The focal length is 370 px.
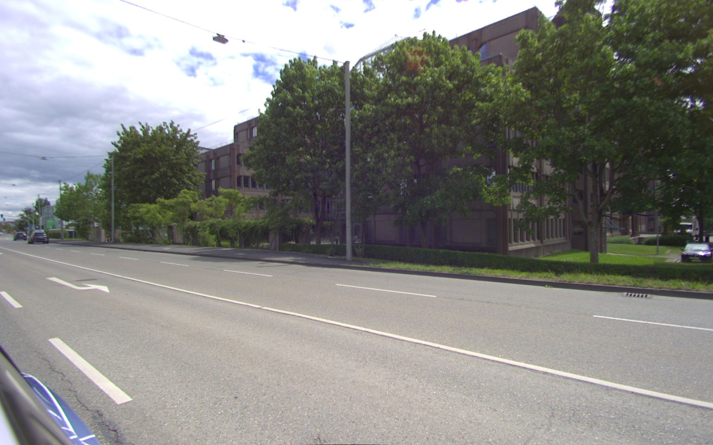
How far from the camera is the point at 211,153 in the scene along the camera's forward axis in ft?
183

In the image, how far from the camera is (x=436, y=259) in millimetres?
18673

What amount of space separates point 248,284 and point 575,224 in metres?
40.0

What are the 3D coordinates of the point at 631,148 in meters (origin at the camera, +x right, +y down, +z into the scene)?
(9.85, -2.47, 13.01)

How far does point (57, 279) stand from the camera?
39.0 ft

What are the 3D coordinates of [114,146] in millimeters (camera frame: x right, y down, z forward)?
(-29291, -9028, 45981)

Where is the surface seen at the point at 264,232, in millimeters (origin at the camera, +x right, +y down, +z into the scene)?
(-6409, 842, 27647)

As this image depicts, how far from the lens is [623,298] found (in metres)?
7.86

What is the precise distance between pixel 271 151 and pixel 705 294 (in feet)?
64.2

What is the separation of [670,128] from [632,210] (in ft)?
15.7

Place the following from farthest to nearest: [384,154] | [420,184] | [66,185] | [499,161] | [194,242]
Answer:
[66,185] > [194,242] > [499,161] > [420,184] > [384,154]

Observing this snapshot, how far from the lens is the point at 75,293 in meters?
9.11

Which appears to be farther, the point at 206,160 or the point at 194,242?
the point at 206,160

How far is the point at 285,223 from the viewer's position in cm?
2577

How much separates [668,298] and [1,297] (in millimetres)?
14829

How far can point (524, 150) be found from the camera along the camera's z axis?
17342 mm

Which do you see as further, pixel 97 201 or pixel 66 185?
pixel 97 201

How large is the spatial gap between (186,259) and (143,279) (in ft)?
31.6

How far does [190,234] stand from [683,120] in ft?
104

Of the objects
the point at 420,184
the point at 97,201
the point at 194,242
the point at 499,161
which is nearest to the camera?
the point at 420,184

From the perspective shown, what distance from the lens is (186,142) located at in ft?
155

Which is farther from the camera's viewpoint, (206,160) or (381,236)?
(206,160)

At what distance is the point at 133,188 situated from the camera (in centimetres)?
4408
